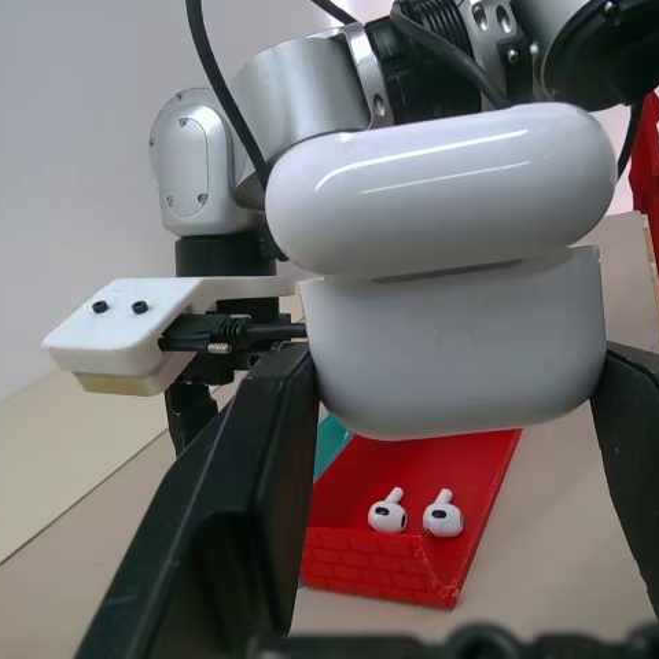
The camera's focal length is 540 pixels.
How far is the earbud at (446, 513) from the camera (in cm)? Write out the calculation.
Physical span ≈ 1.5 cm
Edges: (424, 513), (460, 513)
Span in pixels = 460 - 424 = 36 px
Distance from the camera = focal length · physical span / span in pixels = 540 · 1.5 / 36 = 22.5 cm
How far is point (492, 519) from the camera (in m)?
0.234
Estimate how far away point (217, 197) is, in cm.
23.4
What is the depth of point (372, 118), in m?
0.228
